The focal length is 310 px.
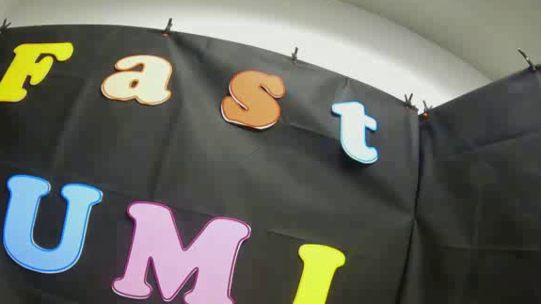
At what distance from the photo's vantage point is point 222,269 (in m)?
0.819

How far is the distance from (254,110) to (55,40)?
35.32 inches

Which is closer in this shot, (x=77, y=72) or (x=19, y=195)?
(x=19, y=195)

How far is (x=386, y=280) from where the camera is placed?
96.7 cm

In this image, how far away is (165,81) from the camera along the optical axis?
1.033m

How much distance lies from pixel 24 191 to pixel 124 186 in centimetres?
33.7

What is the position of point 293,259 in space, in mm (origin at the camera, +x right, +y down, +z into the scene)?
(77, 371, 894)

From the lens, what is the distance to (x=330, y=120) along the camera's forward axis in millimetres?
1179

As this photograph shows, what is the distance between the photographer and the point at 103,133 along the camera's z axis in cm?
88.9

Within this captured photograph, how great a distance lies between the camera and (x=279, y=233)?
917 mm

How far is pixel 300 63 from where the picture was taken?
4.172 ft

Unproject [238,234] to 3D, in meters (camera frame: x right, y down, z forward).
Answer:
(-0.093, 0.279, 0.878)

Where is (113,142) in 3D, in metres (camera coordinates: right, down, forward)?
(-0.482, -0.057, 0.886)

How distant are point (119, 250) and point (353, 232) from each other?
29.91 inches

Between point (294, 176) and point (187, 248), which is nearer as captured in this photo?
point (187, 248)

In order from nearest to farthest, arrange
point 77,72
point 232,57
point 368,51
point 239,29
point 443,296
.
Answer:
point 443,296
point 77,72
point 232,57
point 239,29
point 368,51

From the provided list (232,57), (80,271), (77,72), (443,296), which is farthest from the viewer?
(232,57)

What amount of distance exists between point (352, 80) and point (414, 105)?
1.203 ft

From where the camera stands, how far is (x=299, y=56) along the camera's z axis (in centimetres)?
136.0

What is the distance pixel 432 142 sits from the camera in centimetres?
125.5

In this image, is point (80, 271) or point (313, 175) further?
point (313, 175)

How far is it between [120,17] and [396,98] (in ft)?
4.345

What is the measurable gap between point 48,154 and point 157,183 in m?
0.384
